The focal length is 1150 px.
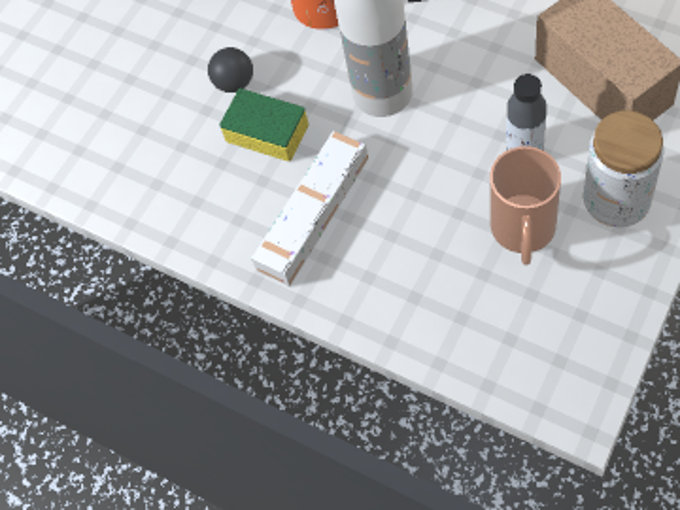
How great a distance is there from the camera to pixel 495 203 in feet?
4.044

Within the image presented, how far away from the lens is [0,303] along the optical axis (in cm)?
126.4

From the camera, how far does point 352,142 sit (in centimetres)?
134.9

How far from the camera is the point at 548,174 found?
1256 millimetres

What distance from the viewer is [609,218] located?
1.281m

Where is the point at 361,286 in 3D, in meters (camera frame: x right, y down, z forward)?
(0.025, 0.035, 1.309)

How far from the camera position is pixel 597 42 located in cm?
130.4

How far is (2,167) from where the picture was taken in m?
1.434

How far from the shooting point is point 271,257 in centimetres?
129.7

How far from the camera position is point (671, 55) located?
4.214 feet
